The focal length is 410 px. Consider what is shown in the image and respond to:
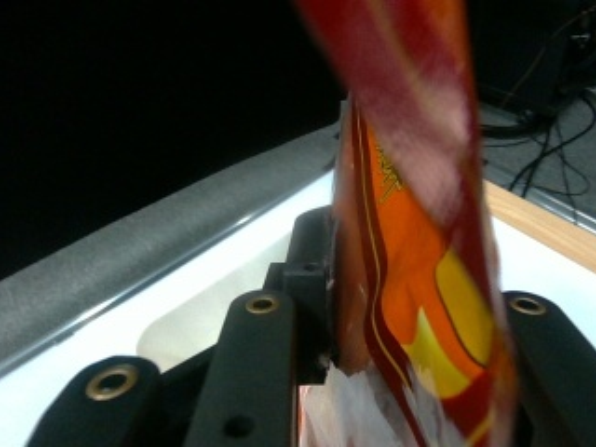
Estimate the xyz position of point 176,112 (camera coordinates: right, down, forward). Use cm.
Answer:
(-36.2, -33.2, 124.2)

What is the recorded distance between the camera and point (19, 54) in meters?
0.956

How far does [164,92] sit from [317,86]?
560mm

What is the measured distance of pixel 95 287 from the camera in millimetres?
1247

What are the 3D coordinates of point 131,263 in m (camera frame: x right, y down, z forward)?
(-0.511, 0.124, 1.289)

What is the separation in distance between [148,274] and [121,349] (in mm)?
891

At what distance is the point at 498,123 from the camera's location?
1509 mm

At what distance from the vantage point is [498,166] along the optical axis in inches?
54.23

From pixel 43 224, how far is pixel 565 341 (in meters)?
1.363

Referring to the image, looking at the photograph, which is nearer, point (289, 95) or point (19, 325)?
point (19, 325)

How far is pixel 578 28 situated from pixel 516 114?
34.2 cm

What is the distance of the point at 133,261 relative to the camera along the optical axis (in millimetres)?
1291

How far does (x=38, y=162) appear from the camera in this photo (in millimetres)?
1096

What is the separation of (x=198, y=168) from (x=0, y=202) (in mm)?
539

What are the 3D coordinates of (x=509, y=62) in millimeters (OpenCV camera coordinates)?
(744, -567, 1360)

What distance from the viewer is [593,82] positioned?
1.569m

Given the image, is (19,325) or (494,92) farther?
(494,92)

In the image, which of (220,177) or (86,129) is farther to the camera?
(220,177)

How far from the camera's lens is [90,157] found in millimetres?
1168

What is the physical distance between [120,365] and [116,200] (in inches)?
52.58

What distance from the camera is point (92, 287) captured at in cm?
124.9

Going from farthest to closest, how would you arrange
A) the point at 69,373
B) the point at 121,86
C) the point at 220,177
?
the point at 220,177, the point at 121,86, the point at 69,373

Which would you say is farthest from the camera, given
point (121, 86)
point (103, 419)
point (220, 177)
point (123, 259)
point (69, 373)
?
point (220, 177)
